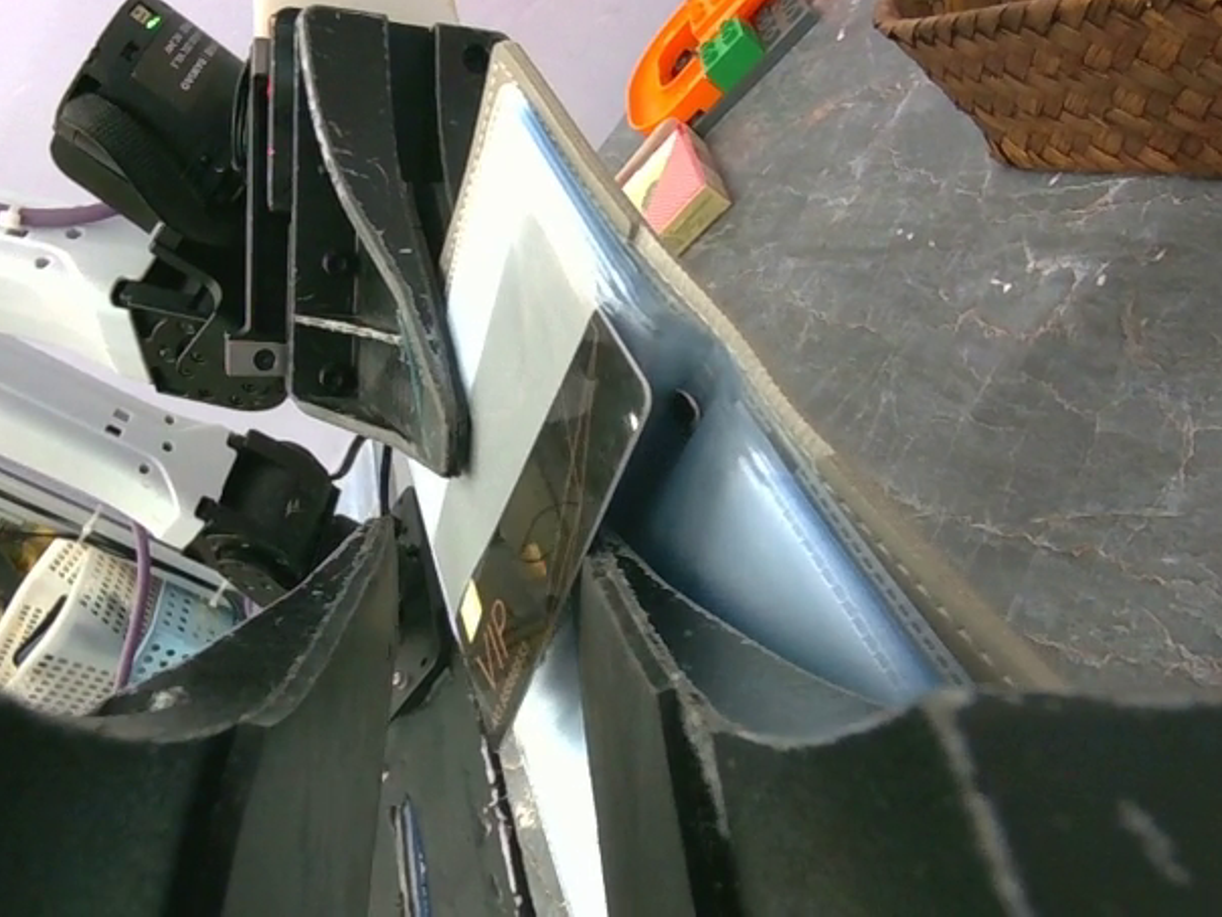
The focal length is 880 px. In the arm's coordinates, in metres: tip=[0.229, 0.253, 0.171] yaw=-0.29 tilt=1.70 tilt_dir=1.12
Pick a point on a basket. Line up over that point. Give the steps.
Basket: pixel (1174, 75)
Where the gripper would land: (506, 544)
Error right in the picture ~ 0.140 m
Error up in the picture ~ 0.126 m
Picture right, in the arm's axes = (cos(yaw), sin(yaw)) = (cos(-0.29), sin(-0.29)) = (0.958, -0.286)
Picture up, in the arm's axes = (-sin(yaw), cos(yaw)) = (0.286, 0.958)
Move = error right * picture right + error up * picture up = 0.140 * (0.958, -0.286) + 0.126 * (0.286, 0.958) = (0.170, 0.081) m
Goal = tip + move = (0.229, 0.253) + (0.170, 0.081) = (0.399, 0.334) m
Length of the move = sqrt(0.170**2 + 0.081**2) = 0.188 m
Lined up to begin with (within 0.02 m)? 0.188 >= 0.02, so no
